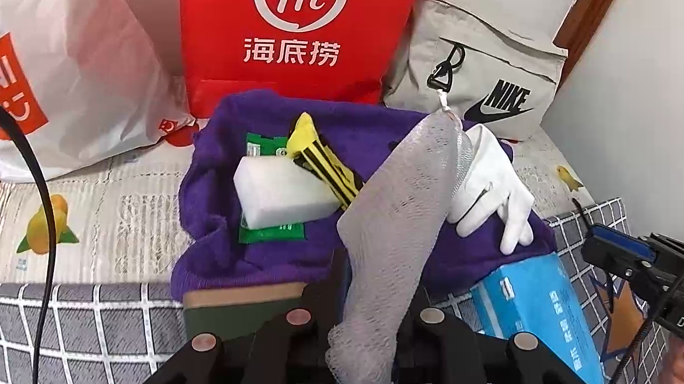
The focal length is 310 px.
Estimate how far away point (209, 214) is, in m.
0.204
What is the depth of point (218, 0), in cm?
21.8
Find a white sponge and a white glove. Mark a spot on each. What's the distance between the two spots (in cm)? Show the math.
White sponge: pixel (277, 192), depth: about 22.4 cm
White glove: pixel (490, 187), depth: about 30.1 cm
Gap in the image plane: about 19.8 cm
Depth gap = 30.1 - 22.4 = 7.7 cm
Total distance = sqrt(gap in the image plane^2 + depth gap^2) = sqrt(19.8^2 + 7.7^2) = 21.2 cm
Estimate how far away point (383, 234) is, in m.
0.089
